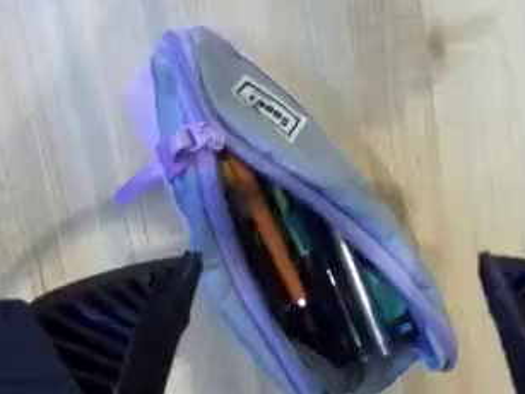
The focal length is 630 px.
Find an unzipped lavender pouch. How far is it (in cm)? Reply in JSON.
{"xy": [216, 72], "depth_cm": 29.4}
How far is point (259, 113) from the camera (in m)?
0.307
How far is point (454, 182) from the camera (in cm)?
39.0
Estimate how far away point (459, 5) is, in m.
0.377
